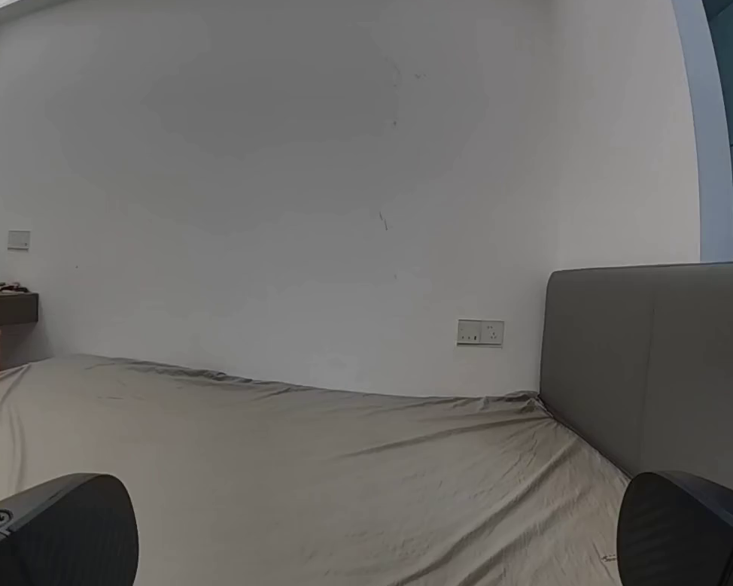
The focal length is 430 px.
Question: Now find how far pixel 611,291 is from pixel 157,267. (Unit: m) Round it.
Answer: 1.63 meters.

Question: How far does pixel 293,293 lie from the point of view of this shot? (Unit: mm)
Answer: 1606 millimeters.

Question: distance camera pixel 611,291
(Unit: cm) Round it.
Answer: 100 centimeters.

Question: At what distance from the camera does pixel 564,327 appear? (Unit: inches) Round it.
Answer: 52 inches.

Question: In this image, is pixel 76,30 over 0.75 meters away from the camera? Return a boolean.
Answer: True

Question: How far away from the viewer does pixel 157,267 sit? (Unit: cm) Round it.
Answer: 163 centimeters.

